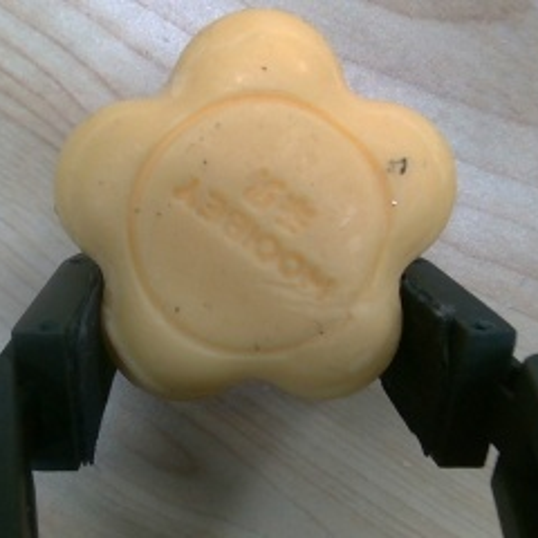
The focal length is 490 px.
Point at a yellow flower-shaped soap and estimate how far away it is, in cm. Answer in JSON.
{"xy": [256, 187], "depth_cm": 6.5}
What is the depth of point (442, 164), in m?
0.071
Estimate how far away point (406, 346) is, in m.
0.081
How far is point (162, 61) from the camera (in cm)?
10.4
